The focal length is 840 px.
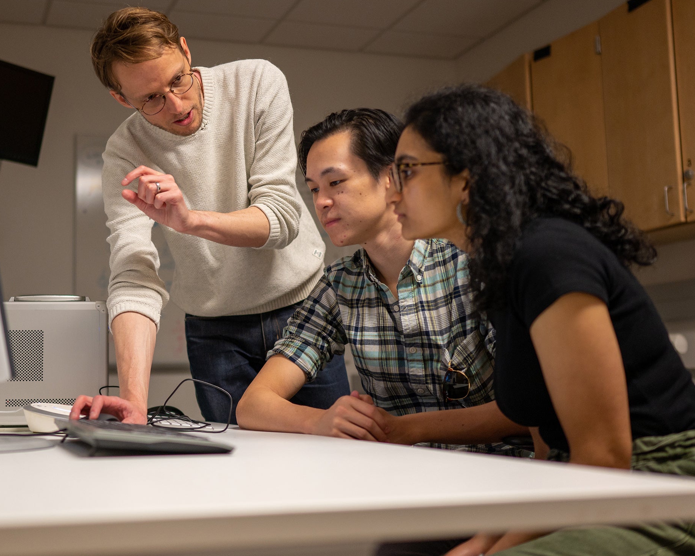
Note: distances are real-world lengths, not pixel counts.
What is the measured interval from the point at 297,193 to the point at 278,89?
26 centimetres

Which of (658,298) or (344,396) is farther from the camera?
(658,298)

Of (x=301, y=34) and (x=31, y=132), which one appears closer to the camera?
(x=31, y=132)

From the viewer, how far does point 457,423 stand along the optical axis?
4.27ft

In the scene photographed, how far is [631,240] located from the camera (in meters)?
1.09

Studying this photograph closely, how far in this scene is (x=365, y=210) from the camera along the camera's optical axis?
155 cm

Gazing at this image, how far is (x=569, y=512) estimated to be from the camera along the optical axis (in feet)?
1.81

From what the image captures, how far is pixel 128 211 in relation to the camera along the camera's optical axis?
1831 millimetres

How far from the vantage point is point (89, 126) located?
439cm

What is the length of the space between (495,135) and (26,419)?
1.08 meters

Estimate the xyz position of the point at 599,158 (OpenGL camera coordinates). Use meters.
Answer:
(1.04, 0.49, -3.50)

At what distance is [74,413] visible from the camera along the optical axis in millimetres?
1232

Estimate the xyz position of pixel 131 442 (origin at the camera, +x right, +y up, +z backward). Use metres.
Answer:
(-0.23, -0.17, -0.88)

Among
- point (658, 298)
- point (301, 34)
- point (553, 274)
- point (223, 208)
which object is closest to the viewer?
point (553, 274)

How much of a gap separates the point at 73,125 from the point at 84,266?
2.45 ft

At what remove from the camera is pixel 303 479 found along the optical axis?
668mm

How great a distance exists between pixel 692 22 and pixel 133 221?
222 cm

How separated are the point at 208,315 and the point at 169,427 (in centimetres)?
65

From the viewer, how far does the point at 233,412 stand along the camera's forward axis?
1942 millimetres

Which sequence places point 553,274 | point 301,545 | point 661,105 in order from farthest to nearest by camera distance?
point 661,105 → point 553,274 → point 301,545

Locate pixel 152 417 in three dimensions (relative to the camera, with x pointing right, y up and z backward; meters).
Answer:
(-0.36, -0.26, -1.56)

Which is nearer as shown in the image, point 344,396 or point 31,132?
point 344,396

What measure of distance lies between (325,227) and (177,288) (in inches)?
19.6
